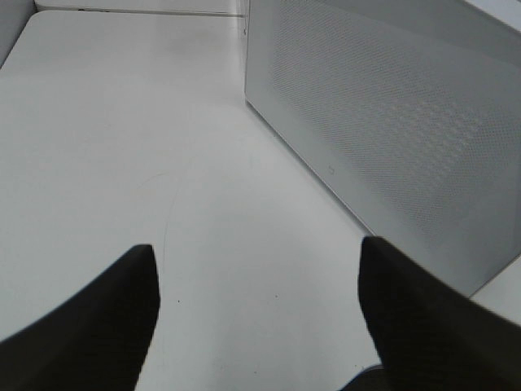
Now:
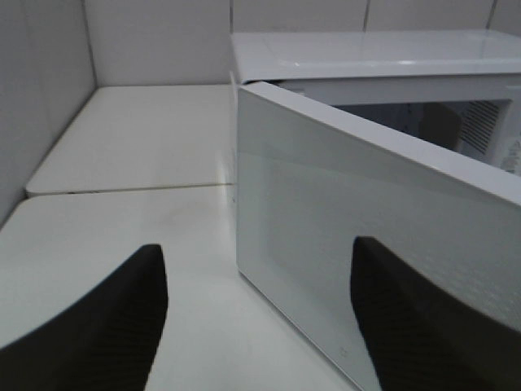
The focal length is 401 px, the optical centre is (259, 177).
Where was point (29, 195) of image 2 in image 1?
[39, 8]
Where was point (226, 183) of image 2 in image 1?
[238, 15]
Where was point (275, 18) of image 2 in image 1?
out of view
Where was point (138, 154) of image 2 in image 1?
out of view
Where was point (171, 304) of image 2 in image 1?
[182, 122]
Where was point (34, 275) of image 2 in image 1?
[54, 86]
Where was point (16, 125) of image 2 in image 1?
out of view
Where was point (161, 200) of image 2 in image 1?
[171, 27]
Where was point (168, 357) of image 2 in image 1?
[180, 163]
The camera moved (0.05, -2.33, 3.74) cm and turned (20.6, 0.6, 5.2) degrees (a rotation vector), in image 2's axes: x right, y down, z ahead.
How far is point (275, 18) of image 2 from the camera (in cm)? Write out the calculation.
Match in image 1: out of view, so can't triangulate
Estimated depth ≈ 98.1 cm
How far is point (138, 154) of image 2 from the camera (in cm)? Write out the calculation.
Match in image 1: out of view, so can't triangulate
Estimated depth ≈ 79.2 cm
